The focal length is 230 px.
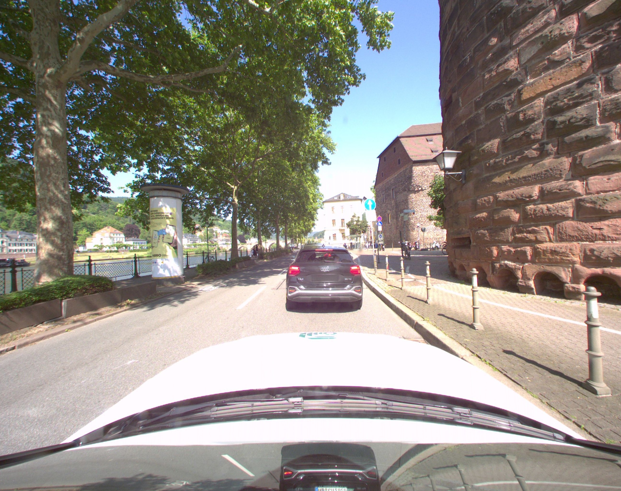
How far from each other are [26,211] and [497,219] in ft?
64.0

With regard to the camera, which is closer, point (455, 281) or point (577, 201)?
point (577, 201)

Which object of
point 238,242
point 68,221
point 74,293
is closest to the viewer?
point 74,293

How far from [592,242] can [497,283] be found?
1.92 meters

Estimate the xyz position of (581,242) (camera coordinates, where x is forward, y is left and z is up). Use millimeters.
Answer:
(4400, -5057, 21)

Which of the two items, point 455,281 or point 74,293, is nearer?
point 74,293

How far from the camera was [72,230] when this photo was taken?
20.7 ft

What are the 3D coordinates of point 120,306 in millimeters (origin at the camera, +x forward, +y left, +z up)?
(6504, 5443, -1730)

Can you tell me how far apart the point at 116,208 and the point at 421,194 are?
39242mm

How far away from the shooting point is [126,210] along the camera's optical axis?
18.8m

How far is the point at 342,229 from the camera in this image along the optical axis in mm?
68615

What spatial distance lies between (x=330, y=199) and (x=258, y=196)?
49.5 meters

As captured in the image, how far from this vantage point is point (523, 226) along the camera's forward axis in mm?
5144

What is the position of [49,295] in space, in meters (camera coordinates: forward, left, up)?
(5.11, 5.82, -1.11)

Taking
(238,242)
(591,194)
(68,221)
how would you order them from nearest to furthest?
(591,194) → (68,221) → (238,242)

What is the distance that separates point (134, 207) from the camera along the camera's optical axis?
19448 millimetres

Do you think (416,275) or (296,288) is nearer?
(296,288)

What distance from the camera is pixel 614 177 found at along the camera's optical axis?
4072mm

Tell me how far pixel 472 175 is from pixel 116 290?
10.5 metres

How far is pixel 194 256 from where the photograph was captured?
61.8 ft

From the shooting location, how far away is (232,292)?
793cm

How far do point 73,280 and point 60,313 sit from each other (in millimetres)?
821

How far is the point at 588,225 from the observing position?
4316 millimetres
